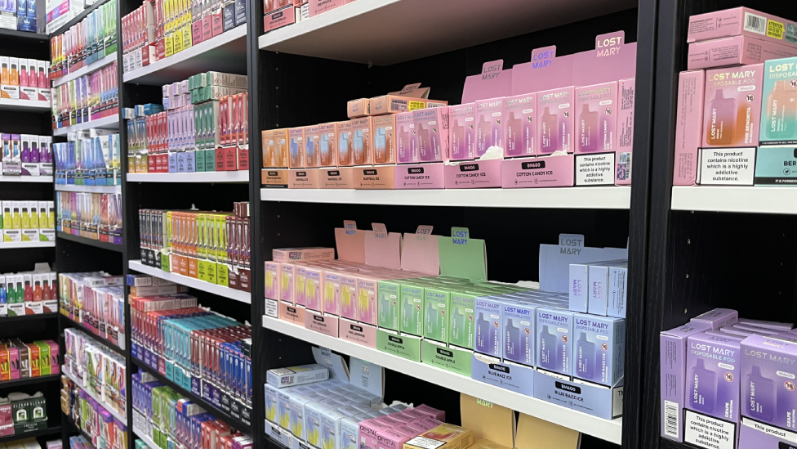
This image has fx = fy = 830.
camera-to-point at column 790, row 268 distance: 800 mm
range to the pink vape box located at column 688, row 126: 664 mm
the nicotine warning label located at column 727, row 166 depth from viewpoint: 650 mm
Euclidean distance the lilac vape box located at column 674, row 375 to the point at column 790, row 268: 211 mm
